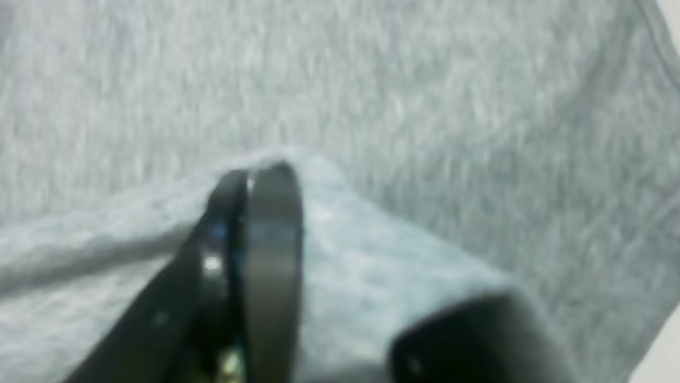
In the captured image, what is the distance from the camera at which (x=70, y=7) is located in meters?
0.219

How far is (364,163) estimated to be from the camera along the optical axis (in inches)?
7.67

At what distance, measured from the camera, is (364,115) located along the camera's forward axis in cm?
19.9

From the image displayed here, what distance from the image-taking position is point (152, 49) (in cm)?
21.3

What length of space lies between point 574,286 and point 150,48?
5.84 inches

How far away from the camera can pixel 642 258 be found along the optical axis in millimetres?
180

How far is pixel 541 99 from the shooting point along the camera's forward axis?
195mm

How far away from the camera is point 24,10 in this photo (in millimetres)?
221

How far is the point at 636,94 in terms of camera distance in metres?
0.193

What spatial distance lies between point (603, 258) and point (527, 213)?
0.079ft

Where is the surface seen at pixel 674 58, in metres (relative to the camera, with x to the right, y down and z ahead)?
(0.097, -0.038, 0.194)

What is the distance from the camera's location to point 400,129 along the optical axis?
19.7 cm

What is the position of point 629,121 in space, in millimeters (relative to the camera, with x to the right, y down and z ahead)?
(83, -19, 191)

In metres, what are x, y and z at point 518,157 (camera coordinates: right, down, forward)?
(0.052, -0.009, 0.191)
